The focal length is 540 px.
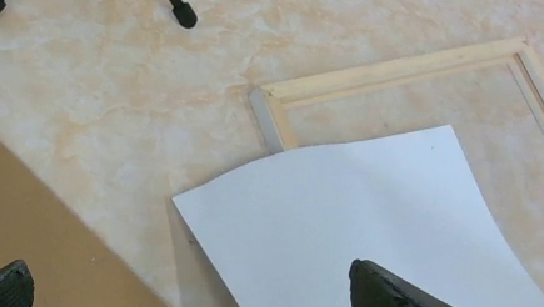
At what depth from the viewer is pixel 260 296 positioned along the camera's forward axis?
1.337 ft

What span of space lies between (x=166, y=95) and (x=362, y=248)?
20.6 cm

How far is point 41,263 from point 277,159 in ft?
0.682

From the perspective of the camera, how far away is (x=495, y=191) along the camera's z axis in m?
0.550

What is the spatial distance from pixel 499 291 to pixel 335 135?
0.202 m

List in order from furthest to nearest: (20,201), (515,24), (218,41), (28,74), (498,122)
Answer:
(515,24) > (498,122) > (218,41) > (28,74) > (20,201)

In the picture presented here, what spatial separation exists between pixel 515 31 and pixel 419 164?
0.240 metres

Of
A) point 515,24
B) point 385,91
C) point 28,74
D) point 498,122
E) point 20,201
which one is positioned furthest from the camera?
point 515,24

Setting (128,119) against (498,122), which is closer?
(128,119)

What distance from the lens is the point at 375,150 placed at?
0.508 metres

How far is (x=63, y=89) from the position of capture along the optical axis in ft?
1.336

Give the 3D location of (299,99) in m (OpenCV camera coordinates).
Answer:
(0.022, -0.047, 0.490)

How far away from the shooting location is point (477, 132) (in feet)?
1.874

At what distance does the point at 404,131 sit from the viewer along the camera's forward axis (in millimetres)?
533

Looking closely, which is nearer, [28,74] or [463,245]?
[28,74]

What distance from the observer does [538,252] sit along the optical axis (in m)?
0.542

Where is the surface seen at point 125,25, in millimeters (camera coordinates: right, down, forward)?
(-124, -108, 454)

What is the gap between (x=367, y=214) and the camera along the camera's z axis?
478 mm

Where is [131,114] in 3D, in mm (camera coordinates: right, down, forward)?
(-112, -31, 423)

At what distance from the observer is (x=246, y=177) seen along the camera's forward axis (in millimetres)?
443

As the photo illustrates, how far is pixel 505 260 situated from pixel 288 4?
0.312 meters

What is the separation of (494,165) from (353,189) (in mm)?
167

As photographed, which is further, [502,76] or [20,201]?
[502,76]
